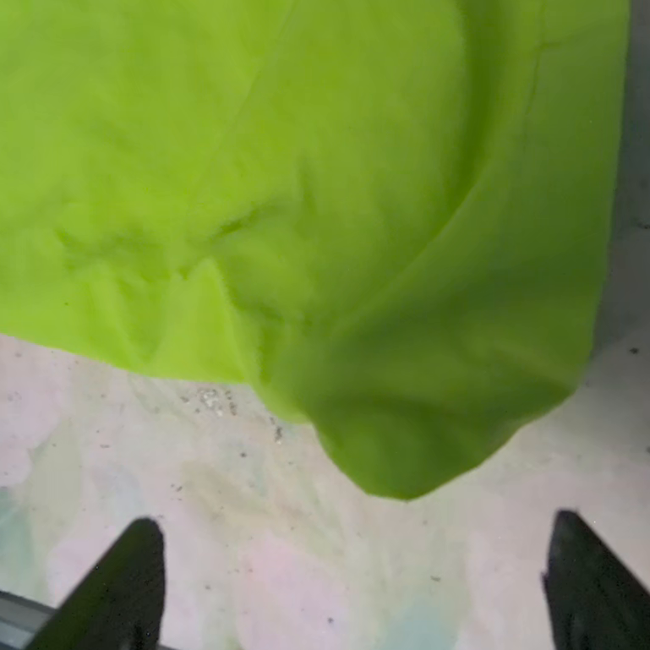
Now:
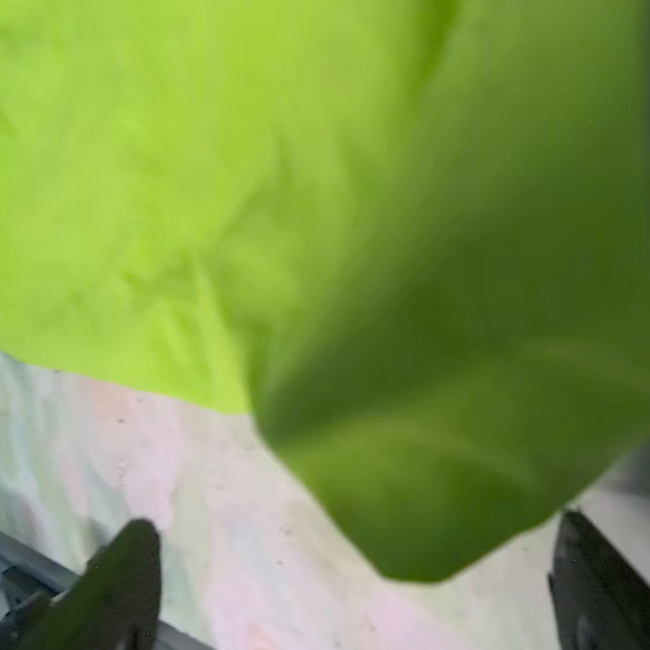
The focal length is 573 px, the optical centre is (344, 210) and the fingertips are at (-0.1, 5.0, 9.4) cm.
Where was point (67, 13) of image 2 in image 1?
out of view
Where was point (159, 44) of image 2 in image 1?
[158, 37]
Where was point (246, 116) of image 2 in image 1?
[272, 141]
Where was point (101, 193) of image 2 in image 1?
[39, 146]
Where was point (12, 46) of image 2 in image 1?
out of view
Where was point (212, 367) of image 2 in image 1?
[165, 336]
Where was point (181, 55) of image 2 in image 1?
[184, 57]
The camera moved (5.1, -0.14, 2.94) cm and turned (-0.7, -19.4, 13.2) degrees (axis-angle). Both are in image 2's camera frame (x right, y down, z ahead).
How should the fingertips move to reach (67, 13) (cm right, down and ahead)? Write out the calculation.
Match in image 1: out of view, so can't triangulate
Depth ≈ 19.3 cm
Right of the camera ≈ -9.4 cm
Down from the camera ≈ -6.2 cm
Offset = (right, down, depth) − fingertips = (-9.4, -6.2, 19.3) − (-0.1, 5.0, 9.4) = (-9.3, -11.2, 9.9) cm
Between the fingers? no
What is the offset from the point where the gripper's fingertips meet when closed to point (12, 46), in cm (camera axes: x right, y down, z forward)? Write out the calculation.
Match in image 1: out of view, so can't triangulate
Depth ≈ 22.7 cm
Right of the camera ≈ -13.2 cm
Down from the camera ≈ -6.1 cm
Offset = (right, down, depth) − fingertips = (-13.2, -6.1, 22.7) − (-0.1, 5.0, 9.4) = (-13.1, -11.1, 13.3) cm
Between the fingers? no
